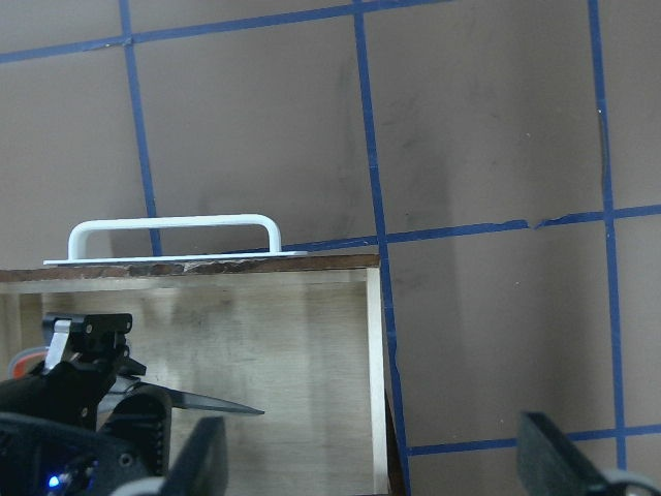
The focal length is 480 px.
> What's the left-right and up-down distance between where the gripper is pointing and the handle near (79, 235) in centimeters?
Lining the jaws up with the handle near (79, 235) requires a translation of 21.4 cm left and 4.8 cm up.
> How far must I push the gripper forward so the fingertips line up with the handle near (79, 235) in centimeters?
Moving straight along its axis, the tool tip reaches the level of the handle near (79, 235) after 22.5 cm.
